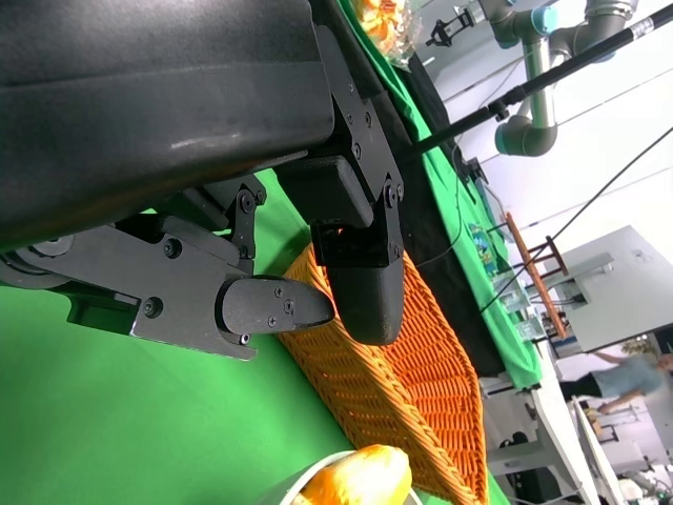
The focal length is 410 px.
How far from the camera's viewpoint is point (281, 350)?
0.347 m

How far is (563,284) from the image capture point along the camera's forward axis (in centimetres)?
139.9

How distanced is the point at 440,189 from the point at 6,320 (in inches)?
30.93

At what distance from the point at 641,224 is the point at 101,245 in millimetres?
2130

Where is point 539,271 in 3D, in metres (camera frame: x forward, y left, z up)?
(1.457, -0.694, -0.066)

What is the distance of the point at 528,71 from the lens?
1.199 metres

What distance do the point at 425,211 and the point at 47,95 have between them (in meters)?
0.840

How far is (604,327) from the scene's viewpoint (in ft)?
4.108

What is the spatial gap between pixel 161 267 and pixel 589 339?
1435mm

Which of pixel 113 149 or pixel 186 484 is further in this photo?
pixel 186 484

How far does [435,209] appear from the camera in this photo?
860mm

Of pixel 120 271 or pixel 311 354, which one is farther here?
pixel 311 354

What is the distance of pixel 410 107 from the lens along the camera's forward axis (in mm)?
826

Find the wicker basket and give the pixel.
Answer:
[411, 390]

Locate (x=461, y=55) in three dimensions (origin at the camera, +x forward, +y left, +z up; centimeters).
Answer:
(138.7, -39.6, 67.0)

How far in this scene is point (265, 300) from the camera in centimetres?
12.8

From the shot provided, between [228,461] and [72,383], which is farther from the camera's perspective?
[228,461]

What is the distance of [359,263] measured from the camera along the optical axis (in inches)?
5.89
